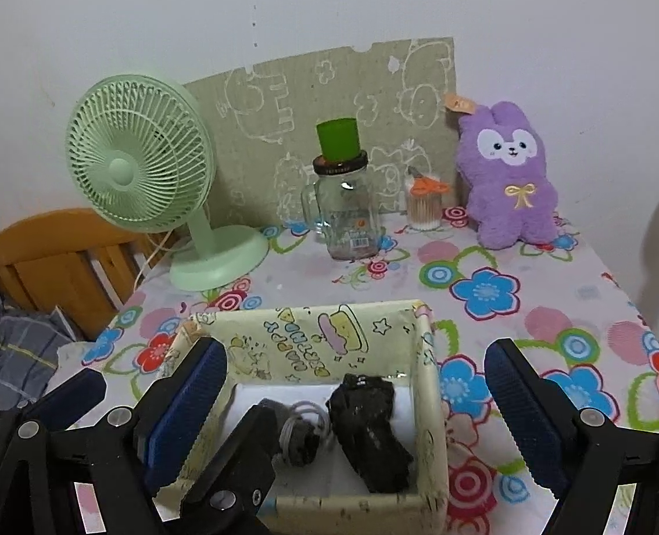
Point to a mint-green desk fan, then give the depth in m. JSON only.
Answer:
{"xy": [142, 172], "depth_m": 0.363}

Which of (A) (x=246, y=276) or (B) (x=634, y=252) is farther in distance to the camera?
(B) (x=634, y=252)

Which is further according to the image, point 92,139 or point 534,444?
point 92,139

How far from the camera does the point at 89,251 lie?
0.727 m

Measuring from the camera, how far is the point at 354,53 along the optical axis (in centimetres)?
46.5

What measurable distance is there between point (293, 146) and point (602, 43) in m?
0.570

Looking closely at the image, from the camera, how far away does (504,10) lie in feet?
1.272

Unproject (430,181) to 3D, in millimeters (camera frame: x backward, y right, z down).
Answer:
(-475, 140, -119)

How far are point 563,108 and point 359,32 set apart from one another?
357 mm

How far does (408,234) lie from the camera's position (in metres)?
0.527

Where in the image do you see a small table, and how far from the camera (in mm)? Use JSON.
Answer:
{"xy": [561, 311], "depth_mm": 326}

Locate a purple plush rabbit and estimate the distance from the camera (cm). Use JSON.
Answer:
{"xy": [511, 179], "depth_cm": 41.7}

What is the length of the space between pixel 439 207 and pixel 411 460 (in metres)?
0.384

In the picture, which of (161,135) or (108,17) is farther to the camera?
(108,17)

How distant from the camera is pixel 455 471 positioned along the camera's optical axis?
0.225 metres

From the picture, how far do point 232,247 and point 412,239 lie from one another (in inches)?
10.93

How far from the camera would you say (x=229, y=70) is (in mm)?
497

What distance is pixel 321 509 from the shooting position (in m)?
0.143

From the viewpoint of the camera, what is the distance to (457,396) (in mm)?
282

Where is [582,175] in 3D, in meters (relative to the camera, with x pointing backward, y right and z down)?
(-0.511, 0.454, -0.160)

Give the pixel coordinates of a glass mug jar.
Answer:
[346, 213]
